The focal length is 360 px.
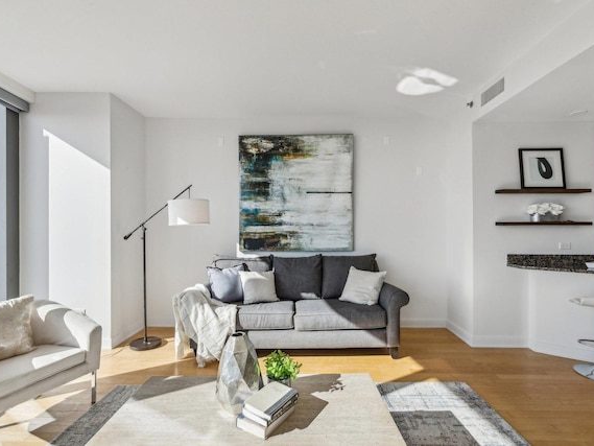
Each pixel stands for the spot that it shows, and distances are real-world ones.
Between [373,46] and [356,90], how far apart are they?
910 millimetres

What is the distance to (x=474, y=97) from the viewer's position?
12.6ft

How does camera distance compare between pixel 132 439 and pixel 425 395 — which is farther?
pixel 425 395

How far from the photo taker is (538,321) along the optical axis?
12.4ft

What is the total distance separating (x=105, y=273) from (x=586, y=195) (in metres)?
5.21

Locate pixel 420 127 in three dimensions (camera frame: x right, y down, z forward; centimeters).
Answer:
(157, -121, 462)

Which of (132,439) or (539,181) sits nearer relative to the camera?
(132,439)

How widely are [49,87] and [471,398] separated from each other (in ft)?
15.9

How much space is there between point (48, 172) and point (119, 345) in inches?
78.9

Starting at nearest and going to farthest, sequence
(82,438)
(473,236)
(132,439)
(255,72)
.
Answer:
(132,439) → (82,438) → (255,72) → (473,236)

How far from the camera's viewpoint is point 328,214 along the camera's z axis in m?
4.59

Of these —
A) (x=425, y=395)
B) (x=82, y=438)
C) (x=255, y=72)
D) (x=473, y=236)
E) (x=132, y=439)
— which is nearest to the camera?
(x=132, y=439)

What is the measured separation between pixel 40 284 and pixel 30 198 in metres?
0.92

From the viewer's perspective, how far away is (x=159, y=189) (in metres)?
4.72

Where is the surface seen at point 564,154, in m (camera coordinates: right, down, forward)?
(2.89, -0.75, 3.90)

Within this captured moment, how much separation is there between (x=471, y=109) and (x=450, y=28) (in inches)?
63.6

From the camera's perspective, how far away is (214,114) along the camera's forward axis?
458 centimetres

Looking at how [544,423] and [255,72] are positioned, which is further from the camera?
[255,72]

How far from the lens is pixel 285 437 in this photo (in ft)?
5.40

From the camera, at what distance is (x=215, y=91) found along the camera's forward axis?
3.82m

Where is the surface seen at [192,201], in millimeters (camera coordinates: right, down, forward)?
(-1057, -222, 3720)

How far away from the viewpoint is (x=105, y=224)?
3938 millimetres

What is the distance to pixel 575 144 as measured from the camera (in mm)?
3887
